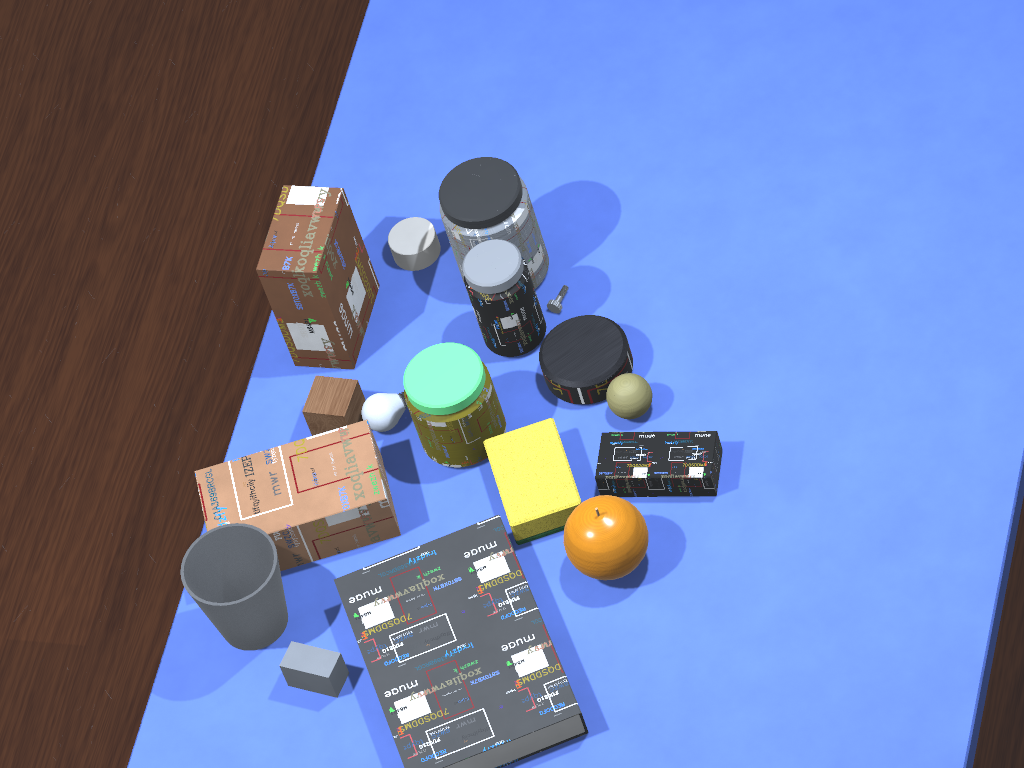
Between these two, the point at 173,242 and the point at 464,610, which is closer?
the point at 464,610

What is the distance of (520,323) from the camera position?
4039 millimetres

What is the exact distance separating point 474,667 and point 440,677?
32 millimetres

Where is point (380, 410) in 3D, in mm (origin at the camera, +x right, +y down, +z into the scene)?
(-123, 25, 4032)

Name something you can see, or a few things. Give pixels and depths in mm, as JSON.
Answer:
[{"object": "box", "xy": [318, 276], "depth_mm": 4000}, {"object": "ball", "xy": [629, 396], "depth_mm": 3976}]

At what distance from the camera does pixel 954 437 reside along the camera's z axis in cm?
391.9

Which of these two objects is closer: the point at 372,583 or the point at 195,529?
the point at 372,583

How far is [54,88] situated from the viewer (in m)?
5.450

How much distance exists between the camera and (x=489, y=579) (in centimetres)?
388.9

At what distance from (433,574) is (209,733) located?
248 millimetres

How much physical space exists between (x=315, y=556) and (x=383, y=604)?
4.41 inches

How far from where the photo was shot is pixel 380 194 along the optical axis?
4239 mm

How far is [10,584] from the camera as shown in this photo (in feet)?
16.361

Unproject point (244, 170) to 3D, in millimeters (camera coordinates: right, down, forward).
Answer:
(-329, -262, 5300)

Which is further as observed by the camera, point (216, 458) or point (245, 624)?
point (216, 458)

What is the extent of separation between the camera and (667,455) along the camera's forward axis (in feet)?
12.908

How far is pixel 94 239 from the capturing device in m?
5.282

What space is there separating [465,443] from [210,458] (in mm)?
1103
